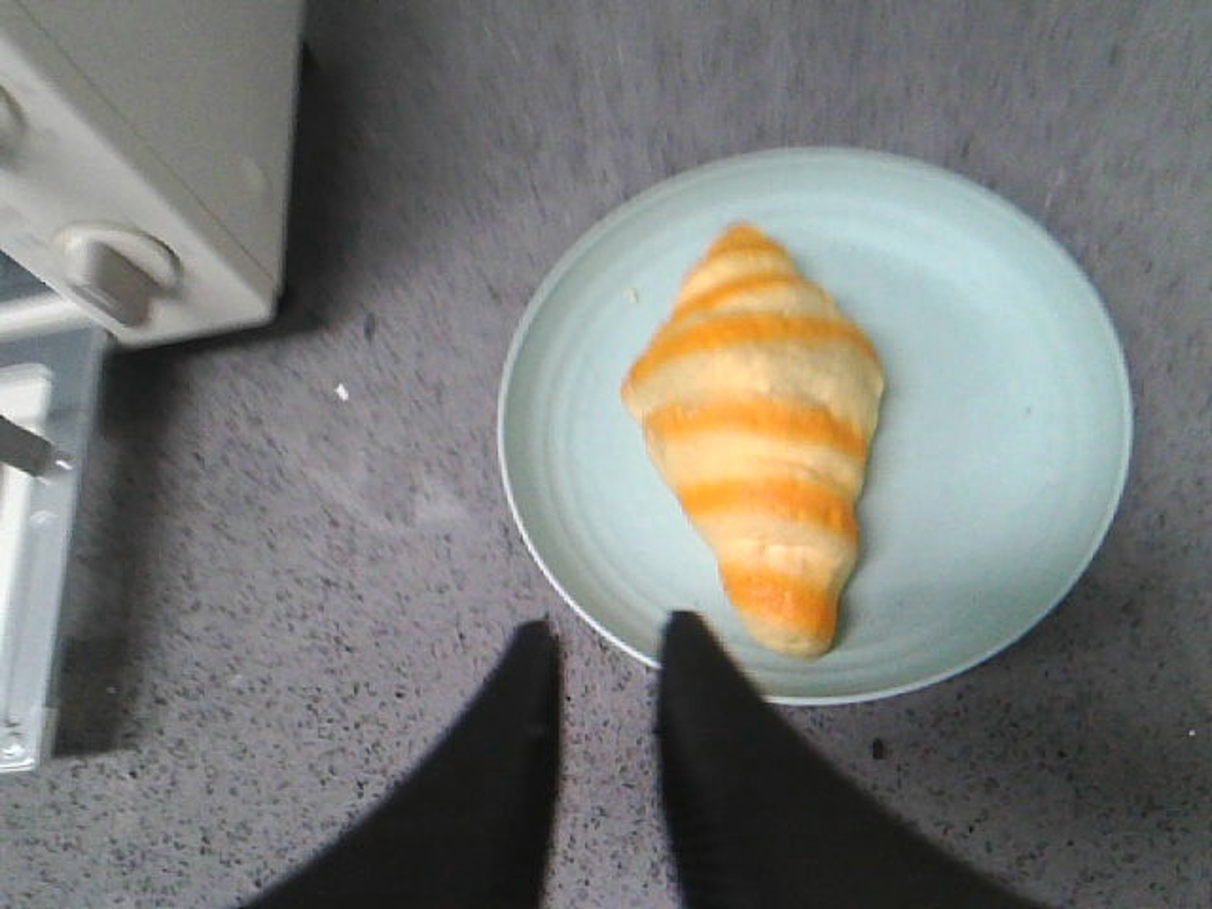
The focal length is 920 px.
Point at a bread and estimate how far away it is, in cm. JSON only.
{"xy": [754, 389], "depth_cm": 28.2}
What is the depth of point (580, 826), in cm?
28.7
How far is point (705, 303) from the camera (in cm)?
30.6
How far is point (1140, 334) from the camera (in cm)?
31.7
